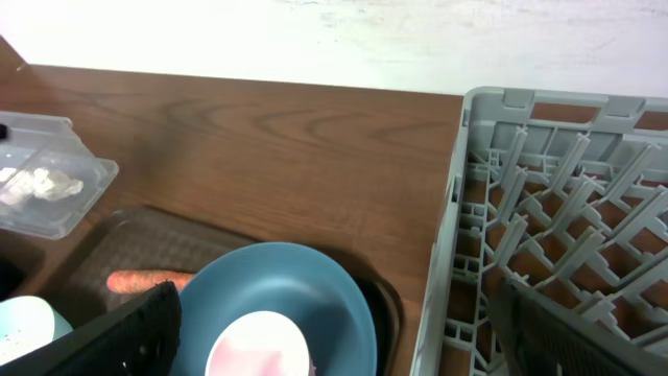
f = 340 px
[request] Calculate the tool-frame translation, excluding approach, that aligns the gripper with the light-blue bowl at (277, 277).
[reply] 57mm left; 161mm down
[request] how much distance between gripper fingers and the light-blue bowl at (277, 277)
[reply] Roughly 269mm
